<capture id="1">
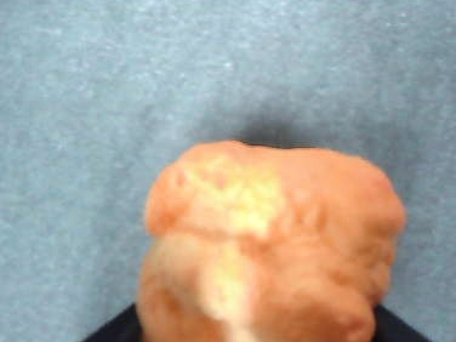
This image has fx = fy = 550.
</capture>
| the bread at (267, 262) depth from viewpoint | 97 millimetres. |
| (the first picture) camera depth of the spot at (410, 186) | 144 millimetres. |
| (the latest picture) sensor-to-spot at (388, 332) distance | 101 millimetres. |
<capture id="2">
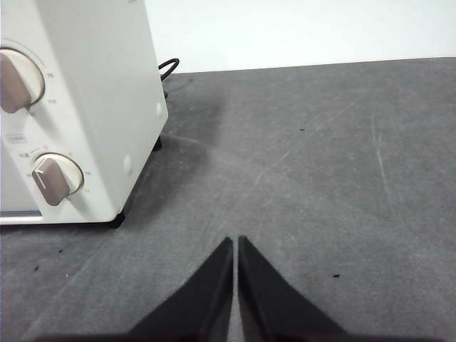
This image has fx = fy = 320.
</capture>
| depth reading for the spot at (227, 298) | 103 millimetres. |
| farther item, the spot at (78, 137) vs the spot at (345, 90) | The spot at (345, 90). |
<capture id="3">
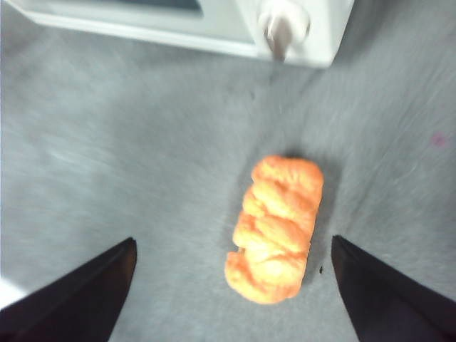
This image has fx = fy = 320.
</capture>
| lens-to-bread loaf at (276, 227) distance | 226 millimetres. |
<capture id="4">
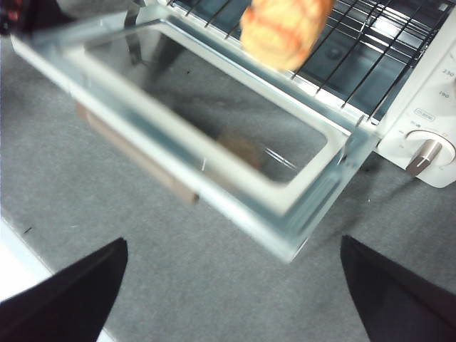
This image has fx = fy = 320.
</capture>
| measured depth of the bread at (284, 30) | 245 millimetres. |
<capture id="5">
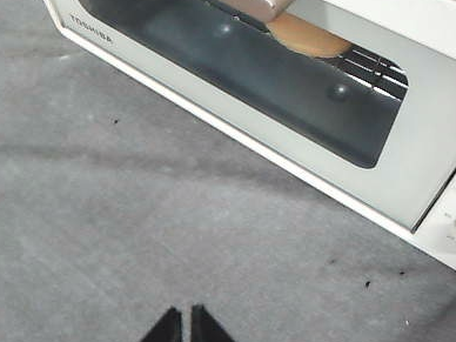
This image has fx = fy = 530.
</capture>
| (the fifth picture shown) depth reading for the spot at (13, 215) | 375 millimetres. |
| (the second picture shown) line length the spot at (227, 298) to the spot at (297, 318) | 38 millimetres. |
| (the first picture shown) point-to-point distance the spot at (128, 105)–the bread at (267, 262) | 75 millimetres. |
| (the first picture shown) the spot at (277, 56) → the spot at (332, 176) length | 57 millimetres. |
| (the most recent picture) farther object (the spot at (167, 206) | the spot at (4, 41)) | The spot at (4, 41). |
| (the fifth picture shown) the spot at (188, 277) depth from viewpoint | 347 millimetres. |
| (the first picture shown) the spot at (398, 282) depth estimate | 140 millimetres. |
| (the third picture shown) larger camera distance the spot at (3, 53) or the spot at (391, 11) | The spot at (3, 53). |
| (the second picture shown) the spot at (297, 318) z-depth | 70 millimetres. |
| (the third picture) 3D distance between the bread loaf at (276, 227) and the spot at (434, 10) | 229 millimetres. |
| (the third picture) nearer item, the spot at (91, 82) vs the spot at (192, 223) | The spot at (192, 223). |
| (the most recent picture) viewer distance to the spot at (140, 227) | 366 millimetres. |
